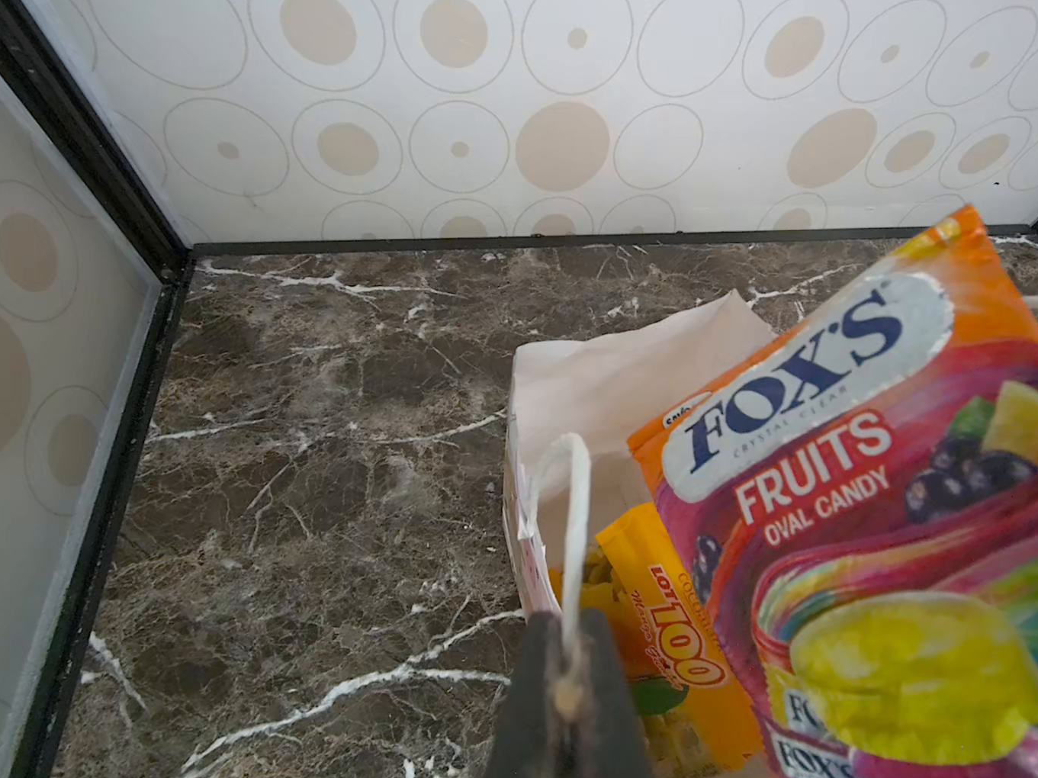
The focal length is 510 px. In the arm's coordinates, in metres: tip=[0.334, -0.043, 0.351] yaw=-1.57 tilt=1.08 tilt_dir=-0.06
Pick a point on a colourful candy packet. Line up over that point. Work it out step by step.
Colourful candy packet: pixel (970, 606)
Going straight down, the gripper lands at: (509, 707)
Offset right in the image ≈ 0.082 m
Offset up in the image ≈ 0.005 m
Image right, in the arm's axes = (cos(yaw), sin(yaw)) = (cos(-1.57), sin(-1.57)) = (0.001, -1.000)
Image up, in the arm's axes = (-sin(yaw), cos(yaw)) = (1.000, 0.001)
Move = offset right * image right + offset up * image up = 0.082 * (0.001, -1.000) + 0.005 * (1.000, 0.001) = (0.005, -0.082) m
Goal = tip + move = (0.334, -0.043) + (0.005, -0.082) = (0.339, -0.125) m
Distance to move = sqrt(0.005^2 + (-0.082)^2) = 0.082 m
Lined up before moving (within 0.02 m)? 0.082 >= 0.02, so no
